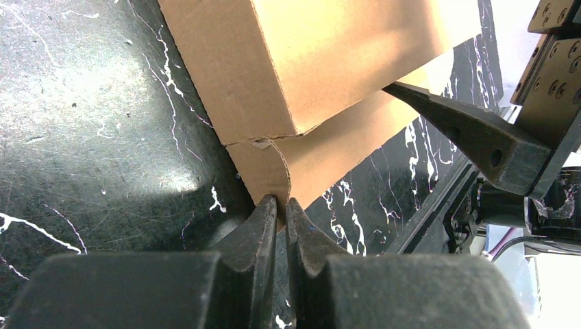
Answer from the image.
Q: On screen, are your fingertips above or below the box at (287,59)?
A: below
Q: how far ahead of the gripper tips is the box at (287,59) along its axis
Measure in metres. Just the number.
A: 0.021
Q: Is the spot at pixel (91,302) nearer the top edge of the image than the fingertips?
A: no
